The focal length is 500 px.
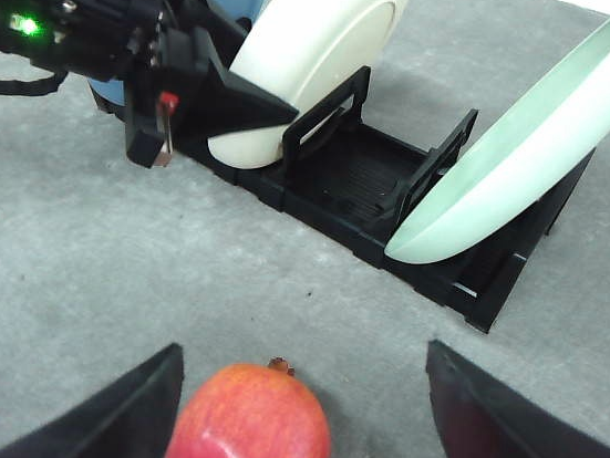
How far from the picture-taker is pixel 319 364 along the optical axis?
315mm

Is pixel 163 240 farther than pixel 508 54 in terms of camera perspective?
No

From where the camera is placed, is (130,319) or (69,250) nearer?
(130,319)

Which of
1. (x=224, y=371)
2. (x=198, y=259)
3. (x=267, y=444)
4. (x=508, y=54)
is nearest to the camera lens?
(x=267, y=444)

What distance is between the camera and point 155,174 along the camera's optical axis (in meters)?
0.426

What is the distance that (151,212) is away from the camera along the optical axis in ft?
1.302

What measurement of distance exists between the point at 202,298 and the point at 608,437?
0.862ft

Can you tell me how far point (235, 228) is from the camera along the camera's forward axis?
1.270 feet

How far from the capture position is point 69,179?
0.421m

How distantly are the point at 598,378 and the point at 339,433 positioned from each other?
0.165 m

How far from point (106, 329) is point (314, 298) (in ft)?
0.459

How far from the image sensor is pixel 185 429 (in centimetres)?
22.7

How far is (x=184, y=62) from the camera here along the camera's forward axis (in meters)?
0.252

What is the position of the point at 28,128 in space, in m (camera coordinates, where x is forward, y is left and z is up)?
(0.465, 0.254, 0.092)

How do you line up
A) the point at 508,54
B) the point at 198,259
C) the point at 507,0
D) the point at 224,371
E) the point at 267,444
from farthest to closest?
the point at 507,0 > the point at 508,54 > the point at 198,259 > the point at 224,371 > the point at 267,444

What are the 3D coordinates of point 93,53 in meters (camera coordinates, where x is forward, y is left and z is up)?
(0.258, 0.107, 0.089)

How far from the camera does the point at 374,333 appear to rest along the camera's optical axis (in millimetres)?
329

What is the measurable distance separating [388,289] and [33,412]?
0.235m

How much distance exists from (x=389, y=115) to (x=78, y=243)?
0.296 metres

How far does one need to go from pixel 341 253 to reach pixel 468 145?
0.170 m

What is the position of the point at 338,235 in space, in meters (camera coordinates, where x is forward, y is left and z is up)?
(0.373, -0.025, -0.005)

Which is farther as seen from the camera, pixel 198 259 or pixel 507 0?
pixel 507 0

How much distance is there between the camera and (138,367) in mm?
109
